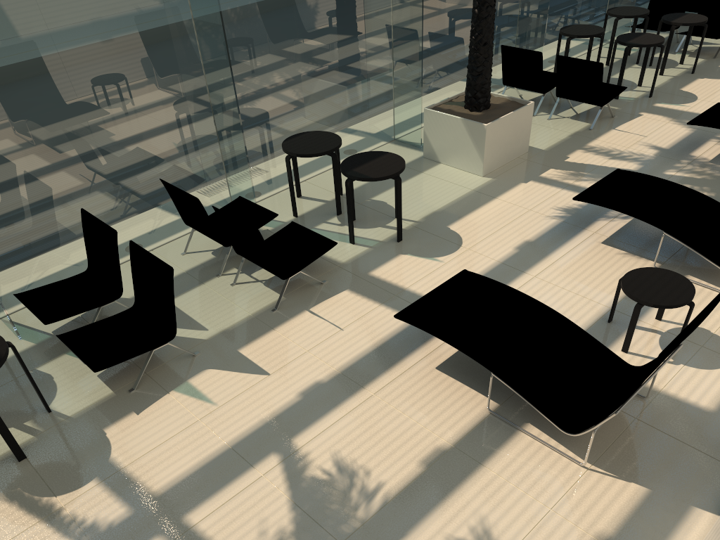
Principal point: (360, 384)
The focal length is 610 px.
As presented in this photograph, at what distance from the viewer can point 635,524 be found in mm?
3923

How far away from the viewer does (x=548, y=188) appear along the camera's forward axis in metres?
7.42

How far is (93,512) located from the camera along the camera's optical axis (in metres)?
4.24

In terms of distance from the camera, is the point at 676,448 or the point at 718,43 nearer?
the point at 676,448

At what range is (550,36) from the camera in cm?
1032

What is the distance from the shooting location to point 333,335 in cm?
555

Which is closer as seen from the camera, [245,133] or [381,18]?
[245,133]

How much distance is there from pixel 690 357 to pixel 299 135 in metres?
4.79

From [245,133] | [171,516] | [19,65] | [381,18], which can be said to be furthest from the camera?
[381,18]

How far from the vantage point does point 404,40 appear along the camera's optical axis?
7.81m

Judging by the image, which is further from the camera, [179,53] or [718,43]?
[718,43]

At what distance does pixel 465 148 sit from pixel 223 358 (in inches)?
174

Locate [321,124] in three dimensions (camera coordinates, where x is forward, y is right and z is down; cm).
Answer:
(776, -49, -328)

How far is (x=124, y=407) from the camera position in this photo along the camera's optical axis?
5.00 m

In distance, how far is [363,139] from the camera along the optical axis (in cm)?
837

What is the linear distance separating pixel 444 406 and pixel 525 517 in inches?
44.9

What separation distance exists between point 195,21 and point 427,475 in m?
5.00

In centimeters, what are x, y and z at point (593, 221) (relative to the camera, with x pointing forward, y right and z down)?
(678, 259, -179)

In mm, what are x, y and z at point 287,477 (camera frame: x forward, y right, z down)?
(4365, -513, 667)

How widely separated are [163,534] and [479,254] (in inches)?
165

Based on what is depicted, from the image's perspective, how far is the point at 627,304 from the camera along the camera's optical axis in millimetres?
5638

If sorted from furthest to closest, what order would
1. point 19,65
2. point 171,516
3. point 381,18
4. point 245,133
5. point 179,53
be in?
point 381,18 → point 245,133 → point 179,53 → point 19,65 → point 171,516

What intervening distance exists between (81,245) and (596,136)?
269 inches
